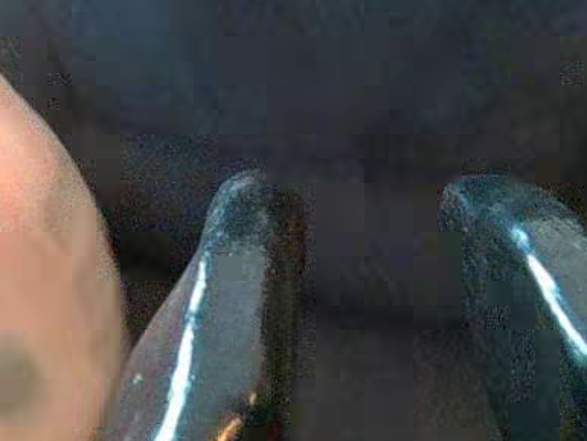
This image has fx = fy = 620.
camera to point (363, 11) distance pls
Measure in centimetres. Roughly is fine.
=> about 37 centimetres
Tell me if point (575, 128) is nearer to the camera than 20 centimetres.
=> no
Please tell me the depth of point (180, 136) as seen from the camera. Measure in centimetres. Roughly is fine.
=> about 44 centimetres
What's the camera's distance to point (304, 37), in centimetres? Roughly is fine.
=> about 39 centimetres
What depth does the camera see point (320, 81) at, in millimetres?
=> about 397 millimetres
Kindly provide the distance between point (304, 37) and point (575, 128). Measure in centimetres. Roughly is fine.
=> about 19 centimetres
